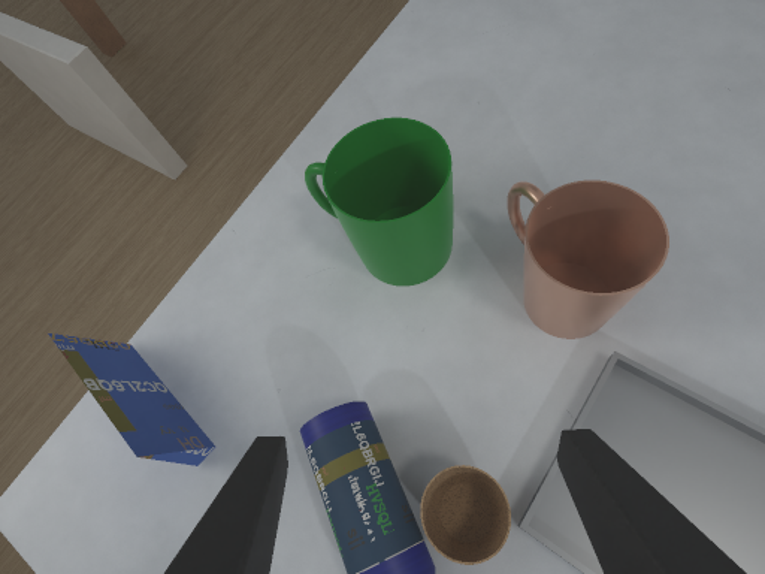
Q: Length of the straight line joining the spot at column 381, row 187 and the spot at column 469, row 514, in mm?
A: About 274 millimetres
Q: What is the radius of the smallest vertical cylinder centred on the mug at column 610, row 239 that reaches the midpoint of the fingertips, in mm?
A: About 173 millimetres
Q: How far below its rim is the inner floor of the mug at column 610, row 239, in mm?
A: About 99 millimetres
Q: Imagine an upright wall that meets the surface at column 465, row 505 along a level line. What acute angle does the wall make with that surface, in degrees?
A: About 90°
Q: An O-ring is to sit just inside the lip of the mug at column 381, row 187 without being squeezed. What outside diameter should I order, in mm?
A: About 91 millimetres
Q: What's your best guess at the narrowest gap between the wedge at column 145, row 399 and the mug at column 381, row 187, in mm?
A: About 196 millimetres
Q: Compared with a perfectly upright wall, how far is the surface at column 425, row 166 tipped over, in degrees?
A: About 2°
